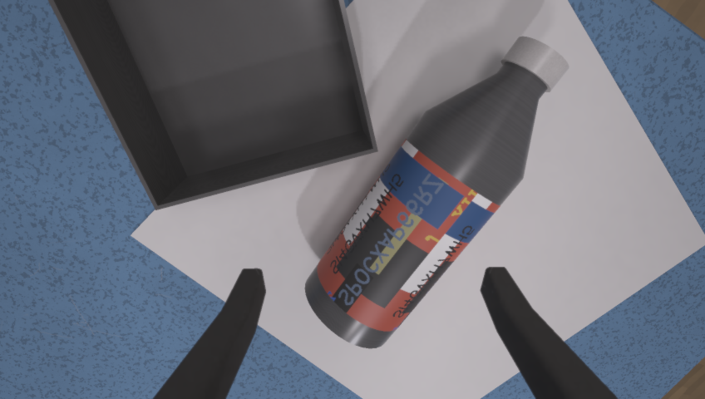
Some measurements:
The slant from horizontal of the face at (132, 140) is 90°.
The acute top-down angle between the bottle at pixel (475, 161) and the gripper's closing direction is 56°.
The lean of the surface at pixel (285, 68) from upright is 90°.
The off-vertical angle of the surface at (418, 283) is 71°.
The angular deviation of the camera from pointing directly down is 23°.
